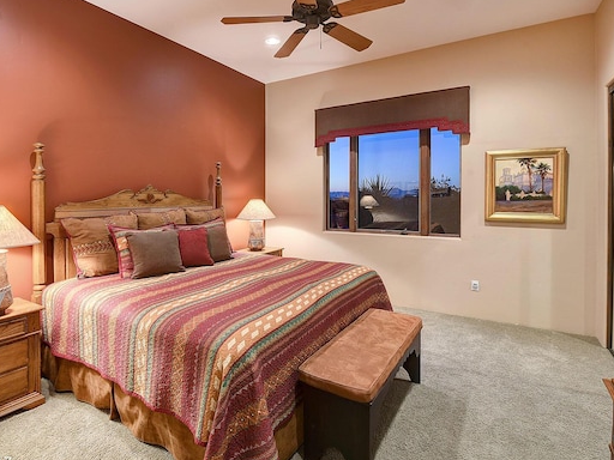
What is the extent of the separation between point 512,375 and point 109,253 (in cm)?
322

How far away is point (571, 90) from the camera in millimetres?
3570

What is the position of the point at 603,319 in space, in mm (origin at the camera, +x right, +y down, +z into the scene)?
(2611, 789, 3351)

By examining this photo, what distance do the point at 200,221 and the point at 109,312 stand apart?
1.83 m

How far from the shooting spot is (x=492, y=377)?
2762 mm

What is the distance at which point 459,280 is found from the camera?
13.6ft

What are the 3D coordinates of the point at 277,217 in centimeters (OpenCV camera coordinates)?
(-44, -18, 538)

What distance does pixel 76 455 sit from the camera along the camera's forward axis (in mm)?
1832

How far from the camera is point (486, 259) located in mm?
4010

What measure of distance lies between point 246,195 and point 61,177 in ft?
7.99

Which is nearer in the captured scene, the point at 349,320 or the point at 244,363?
the point at 244,363

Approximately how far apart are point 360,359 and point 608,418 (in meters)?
1.62

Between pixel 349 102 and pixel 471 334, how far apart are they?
305cm

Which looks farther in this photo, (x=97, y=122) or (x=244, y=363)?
(x=97, y=122)

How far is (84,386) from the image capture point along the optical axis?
230cm

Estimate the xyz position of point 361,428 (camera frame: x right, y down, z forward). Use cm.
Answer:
(24, 89, 165)

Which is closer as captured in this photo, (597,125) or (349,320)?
(349,320)

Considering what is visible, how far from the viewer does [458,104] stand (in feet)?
13.3

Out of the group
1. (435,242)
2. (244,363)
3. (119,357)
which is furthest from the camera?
(435,242)

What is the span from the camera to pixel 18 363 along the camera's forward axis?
7.20ft

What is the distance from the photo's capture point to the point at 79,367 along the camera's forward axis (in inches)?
91.2

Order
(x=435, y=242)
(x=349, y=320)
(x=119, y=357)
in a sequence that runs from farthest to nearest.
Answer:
(x=435, y=242) > (x=349, y=320) > (x=119, y=357)

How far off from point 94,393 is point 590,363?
3657 mm
